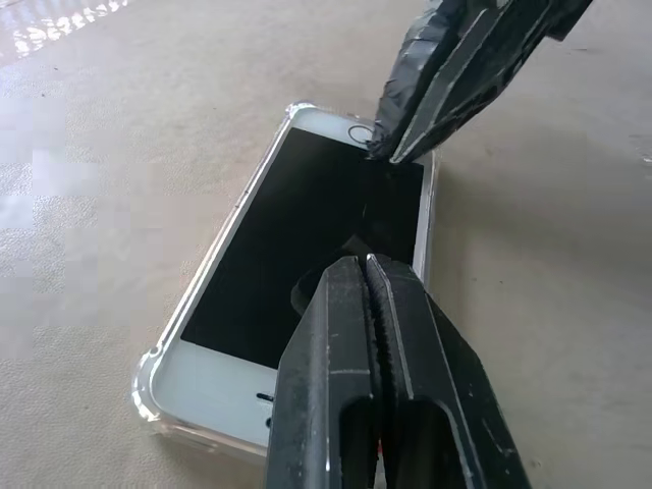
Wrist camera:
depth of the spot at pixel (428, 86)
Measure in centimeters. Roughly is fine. 12 centimeters from the camera.
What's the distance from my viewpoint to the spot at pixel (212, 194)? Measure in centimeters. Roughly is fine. 13 centimeters, roughly.
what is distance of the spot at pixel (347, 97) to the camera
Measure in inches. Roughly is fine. 7 inches from the camera.
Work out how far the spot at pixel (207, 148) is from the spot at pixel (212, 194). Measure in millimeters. Somewhere around 22 millimeters.
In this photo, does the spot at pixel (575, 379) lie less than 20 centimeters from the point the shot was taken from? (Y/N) Y
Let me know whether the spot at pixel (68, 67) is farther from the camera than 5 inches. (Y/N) Y
